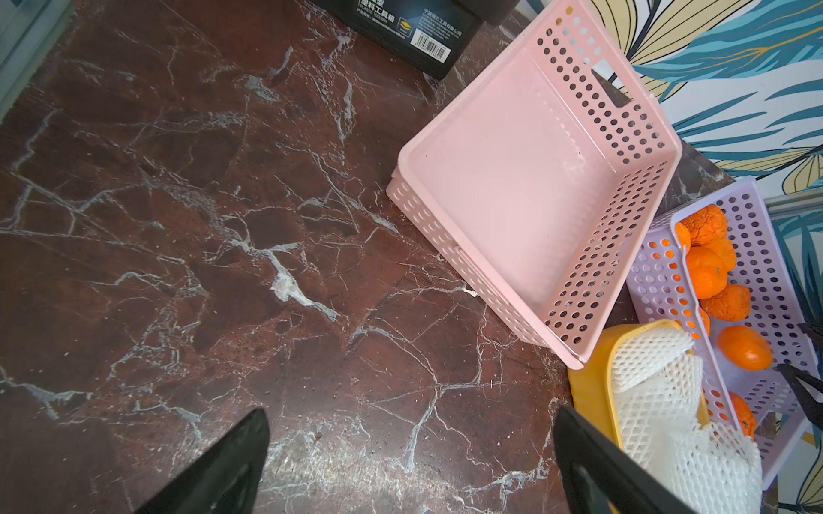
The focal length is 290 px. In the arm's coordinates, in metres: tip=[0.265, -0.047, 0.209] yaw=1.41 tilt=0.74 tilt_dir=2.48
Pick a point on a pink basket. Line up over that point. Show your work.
Pink basket: at (530, 183)
Spot straight below the gripper: (326, 347)
Error right in the picture ≈ 0.254 m
Error up in the picture ≈ 0.187 m
Picture right, in the arm's axes = (cos(yaw), sin(yaw)) = (cos(1.41), sin(1.41)) = (0.160, 0.987)
Picture up, in the arm's axes = (-sin(yaw), cos(yaw)) = (-0.987, 0.160)
Move = error right × picture right + error up × picture up = 0.254 × (0.160, 0.987) + 0.187 × (-0.987, 0.160) = (-0.144, 0.281) m
Goal = tip + move = (0.265, -0.047) + (-0.144, 0.281) = (0.121, 0.234) m
Distance to move = √((-0.144)² + 0.281²) = 0.316 m
Lined up already (within 0.02 m)? 0.316 ≥ 0.02, so no
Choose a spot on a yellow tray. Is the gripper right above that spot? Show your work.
Yellow tray: at (590, 381)
Spot straight below the gripper: (326, 347)
Error right in the picture ≈ 0.288 m
Error up in the picture ≈ -0.045 m
Picture right, in the arm's axes = (cos(yaw), sin(yaw)) = (cos(1.41), sin(1.41)) = (0.160, 0.987)
Picture up, in the arm's axes = (-sin(yaw), cos(yaw)) = (-0.987, 0.160)
Move = error right × picture right + error up × picture up = 0.288 × (0.160, 0.987) + (-0.045) × (-0.987, 0.160) = (0.090, 0.277) m
Goal = tip + move = (0.265, -0.047) + (0.090, 0.277) = (0.355, 0.230) m
Distance to move = √(0.090² + 0.277²) = 0.291 m
Lined up (within 0.02 m)? 0.291 ≥ 0.02, so no
